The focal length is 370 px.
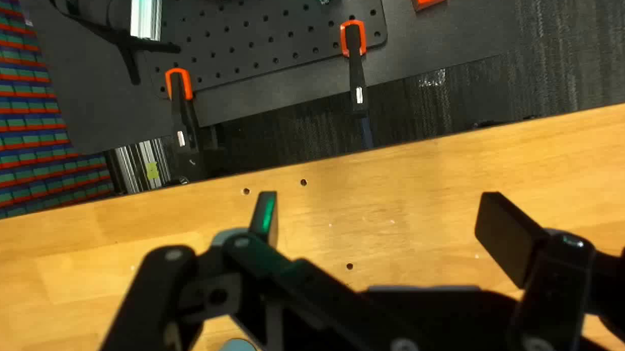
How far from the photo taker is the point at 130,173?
1.18 meters

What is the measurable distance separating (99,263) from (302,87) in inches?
15.88

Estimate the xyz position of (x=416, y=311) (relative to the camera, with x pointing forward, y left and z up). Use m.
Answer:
(0.087, -0.024, -0.032)

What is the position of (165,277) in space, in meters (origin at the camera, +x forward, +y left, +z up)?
(0.096, 0.038, -0.026)

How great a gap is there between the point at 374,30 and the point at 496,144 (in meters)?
0.21

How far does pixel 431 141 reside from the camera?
0.47m

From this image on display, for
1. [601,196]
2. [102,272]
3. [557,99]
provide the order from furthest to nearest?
1. [557,99]
2. [102,272]
3. [601,196]

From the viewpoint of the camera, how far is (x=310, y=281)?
8.9 centimetres

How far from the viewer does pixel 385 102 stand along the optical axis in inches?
50.54

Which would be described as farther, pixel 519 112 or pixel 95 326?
pixel 519 112

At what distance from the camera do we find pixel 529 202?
1.530ft

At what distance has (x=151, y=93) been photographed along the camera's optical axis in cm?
51.0

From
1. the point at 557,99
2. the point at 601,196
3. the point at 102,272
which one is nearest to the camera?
the point at 601,196

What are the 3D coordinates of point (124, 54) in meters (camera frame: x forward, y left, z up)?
(0.500, 0.251, 0.162)

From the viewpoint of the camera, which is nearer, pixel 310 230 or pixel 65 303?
pixel 310 230

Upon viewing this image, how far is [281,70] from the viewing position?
0.48 meters

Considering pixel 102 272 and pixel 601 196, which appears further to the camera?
pixel 102 272

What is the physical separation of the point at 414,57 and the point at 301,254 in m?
0.30

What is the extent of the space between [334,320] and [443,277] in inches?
18.30

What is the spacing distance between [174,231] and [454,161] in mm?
397

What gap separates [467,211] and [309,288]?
440 mm

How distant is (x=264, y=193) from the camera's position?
0.15 m

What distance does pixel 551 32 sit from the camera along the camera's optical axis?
3.885 ft
